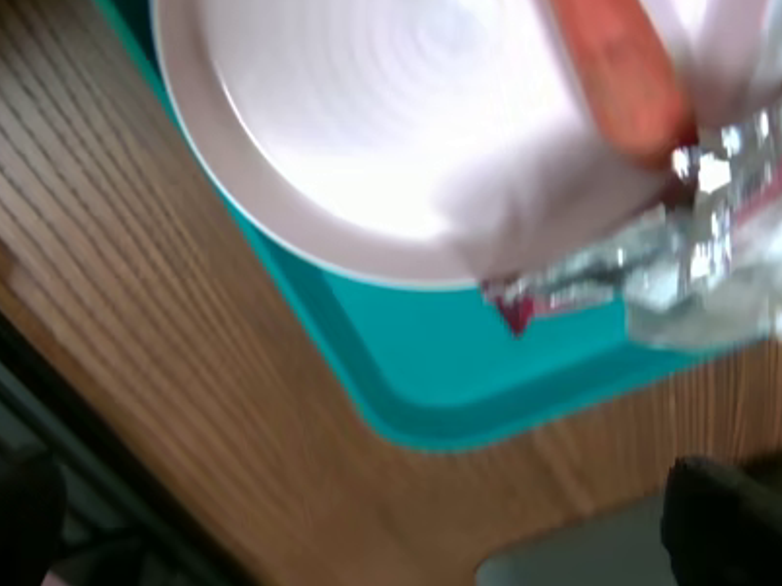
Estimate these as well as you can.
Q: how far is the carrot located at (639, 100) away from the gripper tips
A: 152 mm.
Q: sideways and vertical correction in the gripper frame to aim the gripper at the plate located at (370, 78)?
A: 2 mm right and 33 mm up.
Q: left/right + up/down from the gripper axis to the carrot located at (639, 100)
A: 84 mm right and 31 mm up.
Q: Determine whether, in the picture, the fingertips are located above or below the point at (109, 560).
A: Above.
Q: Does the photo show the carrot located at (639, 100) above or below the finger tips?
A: Above.
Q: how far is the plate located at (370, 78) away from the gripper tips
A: 147 mm.
